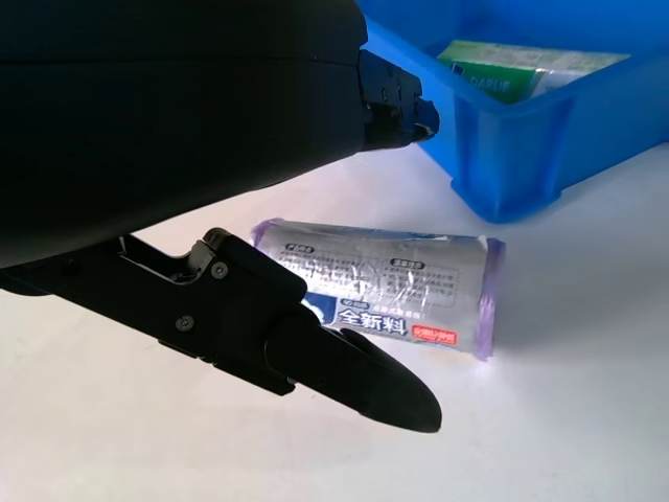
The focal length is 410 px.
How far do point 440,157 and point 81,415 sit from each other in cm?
25.1

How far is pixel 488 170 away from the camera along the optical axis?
0.207 meters

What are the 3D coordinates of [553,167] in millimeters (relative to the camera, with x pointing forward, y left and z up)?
(208, -112, 41)

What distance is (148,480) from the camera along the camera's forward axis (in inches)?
7.13

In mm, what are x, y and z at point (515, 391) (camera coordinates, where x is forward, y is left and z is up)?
(170, -76, -60)

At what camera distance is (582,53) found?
0.806 ft

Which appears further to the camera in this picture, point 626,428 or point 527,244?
point 527,244

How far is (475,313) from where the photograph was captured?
155mm

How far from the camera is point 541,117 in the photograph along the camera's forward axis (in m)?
0.179

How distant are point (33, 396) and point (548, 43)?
0.419m

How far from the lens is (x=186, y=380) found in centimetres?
21.0

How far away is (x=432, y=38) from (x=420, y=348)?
11.28 inches

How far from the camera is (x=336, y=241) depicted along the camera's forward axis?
0.181 meters

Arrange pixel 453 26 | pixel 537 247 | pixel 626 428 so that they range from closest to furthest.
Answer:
pixel 626 428
pixel 537 247
pixel 453 26

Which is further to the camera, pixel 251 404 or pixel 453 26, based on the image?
pixel 453 26

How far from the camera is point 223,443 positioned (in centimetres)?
18.4

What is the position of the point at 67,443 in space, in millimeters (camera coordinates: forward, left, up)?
(201, 132, -97)

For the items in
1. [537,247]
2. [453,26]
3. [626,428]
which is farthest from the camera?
[453,26]

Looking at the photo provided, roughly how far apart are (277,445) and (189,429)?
0.046m

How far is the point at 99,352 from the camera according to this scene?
0.765 ft

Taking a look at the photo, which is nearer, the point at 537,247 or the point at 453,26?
the point at 537,247

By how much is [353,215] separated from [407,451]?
13.9 cm

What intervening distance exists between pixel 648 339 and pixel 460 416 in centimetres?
8.7
